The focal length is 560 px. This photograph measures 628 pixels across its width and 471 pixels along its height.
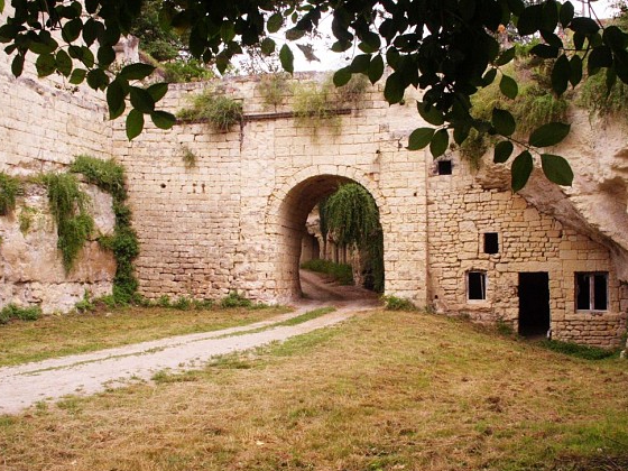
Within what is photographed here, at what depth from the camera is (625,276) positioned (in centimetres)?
1206

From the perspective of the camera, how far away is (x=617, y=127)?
33.3 ft

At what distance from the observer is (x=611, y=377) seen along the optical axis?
26.0 ft

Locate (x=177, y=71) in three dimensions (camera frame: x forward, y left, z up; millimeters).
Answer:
(17877, 4265, 5155)

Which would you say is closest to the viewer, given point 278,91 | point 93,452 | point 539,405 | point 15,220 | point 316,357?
point 93,452

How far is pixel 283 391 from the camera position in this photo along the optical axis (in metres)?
6.29

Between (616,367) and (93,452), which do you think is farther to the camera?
(616,367)

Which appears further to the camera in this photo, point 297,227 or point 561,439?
point 297,227

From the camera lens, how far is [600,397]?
21.4ft

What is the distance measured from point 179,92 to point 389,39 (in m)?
14.0

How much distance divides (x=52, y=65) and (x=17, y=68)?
160 mm

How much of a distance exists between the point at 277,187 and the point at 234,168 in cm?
132

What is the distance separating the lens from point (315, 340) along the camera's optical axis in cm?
974

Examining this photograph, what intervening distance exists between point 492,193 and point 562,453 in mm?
10022

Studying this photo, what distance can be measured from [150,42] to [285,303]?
13537mm

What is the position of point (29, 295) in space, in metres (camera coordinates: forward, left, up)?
(12.80, 6.35, -1.35)

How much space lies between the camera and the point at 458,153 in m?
14.0

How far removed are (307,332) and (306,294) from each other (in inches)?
318

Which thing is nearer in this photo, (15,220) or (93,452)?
(93,452)

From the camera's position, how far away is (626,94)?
30.1ft

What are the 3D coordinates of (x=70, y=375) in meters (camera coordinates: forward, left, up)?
(7.27, 3.11, -1.79)

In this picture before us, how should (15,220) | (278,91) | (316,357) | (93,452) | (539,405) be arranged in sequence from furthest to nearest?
(278,91)
(15,220)
(316,357)
(539,405)
(93,452)

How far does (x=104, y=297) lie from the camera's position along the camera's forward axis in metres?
14.8
